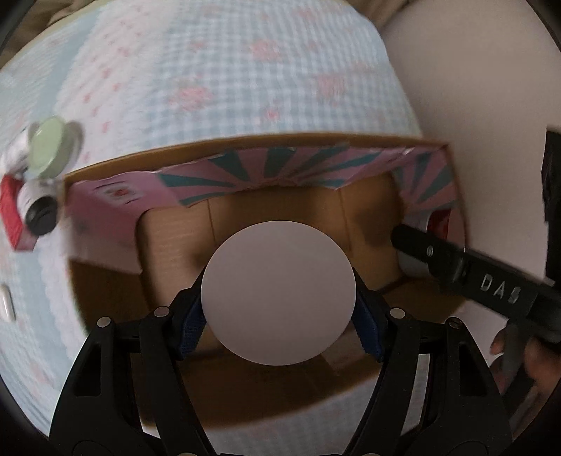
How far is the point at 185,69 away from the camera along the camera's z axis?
0.637 feet

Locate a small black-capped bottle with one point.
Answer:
[39, 210]

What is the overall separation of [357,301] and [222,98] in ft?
0.74

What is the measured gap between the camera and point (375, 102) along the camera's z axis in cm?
26.2

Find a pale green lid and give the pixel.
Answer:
(49, 147)

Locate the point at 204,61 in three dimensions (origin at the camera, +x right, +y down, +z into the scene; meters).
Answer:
(-0.094, -0.190, 0.202)

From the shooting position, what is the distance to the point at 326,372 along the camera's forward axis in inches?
4.82

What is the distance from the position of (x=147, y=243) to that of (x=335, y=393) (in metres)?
0.19

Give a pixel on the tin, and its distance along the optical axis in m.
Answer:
(438, 225), 0.169 m

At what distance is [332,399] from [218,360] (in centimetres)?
10.6

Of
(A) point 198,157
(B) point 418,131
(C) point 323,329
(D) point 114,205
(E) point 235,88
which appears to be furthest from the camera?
(B) point 418,131

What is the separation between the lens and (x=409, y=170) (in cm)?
19.5

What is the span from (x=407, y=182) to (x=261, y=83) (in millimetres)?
198

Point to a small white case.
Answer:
[5, 302]

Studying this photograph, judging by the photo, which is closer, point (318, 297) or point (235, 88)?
point (318, 297)

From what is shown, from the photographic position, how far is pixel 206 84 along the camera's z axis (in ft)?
0.65

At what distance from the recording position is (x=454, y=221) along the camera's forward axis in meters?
0.15

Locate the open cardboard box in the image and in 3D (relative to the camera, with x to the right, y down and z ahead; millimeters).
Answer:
[245, 143], at (-17, -35, 99)

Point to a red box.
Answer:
(11, 210)

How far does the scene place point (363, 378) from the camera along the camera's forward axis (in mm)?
108

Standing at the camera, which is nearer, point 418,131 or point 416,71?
point 418,131

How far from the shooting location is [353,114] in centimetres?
24.6

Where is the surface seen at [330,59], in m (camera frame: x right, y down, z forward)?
(0.073, -0.234, 0.253)
